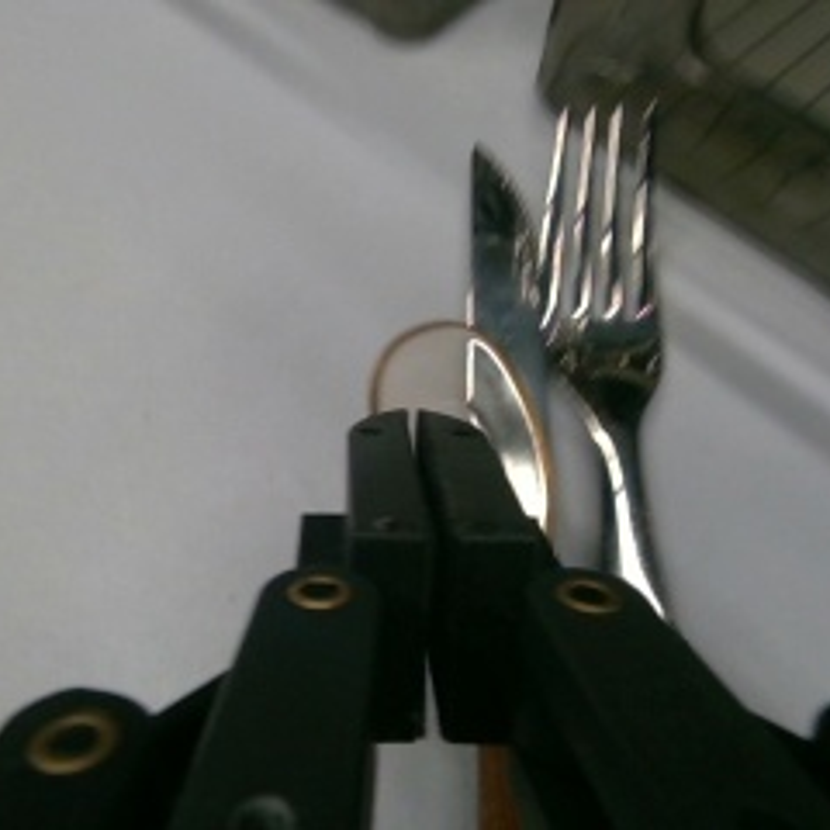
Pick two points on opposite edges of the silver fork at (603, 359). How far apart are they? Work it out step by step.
Actual size ~ 2.1 cm
Opposite edges: (554, 361), (661, 357)
Size in the image = sqrt((661 - 554)**2 + (361 - 357)**2) = 107 px
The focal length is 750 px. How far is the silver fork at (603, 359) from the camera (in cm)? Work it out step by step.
Depth = focal length * actual size / size in the image = 750 * 2.1 / 107 = 14.7 cm
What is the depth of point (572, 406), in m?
0.144
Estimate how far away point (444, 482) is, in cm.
8.4
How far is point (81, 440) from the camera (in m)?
0.147
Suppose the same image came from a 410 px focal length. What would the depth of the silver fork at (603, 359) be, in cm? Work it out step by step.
Depth = focal length * actual size / size in the image = 410 * 2.1 / 107 = 8.0 cm
